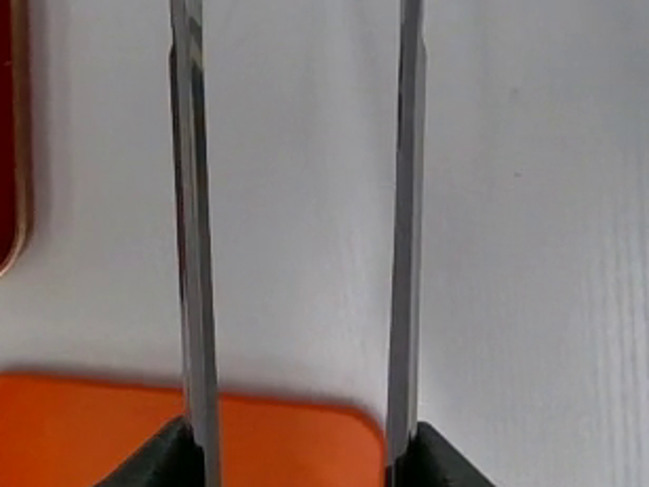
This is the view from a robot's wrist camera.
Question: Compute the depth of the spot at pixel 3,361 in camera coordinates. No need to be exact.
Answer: About 35 cm

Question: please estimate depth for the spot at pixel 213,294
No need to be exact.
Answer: About 33 cm

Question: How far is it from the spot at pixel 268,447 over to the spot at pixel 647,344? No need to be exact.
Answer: About 15 cm

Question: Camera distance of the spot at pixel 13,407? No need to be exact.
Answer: About 34 cm

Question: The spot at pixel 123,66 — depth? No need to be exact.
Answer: About 33 cm

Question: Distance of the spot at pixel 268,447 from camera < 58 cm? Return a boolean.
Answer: True

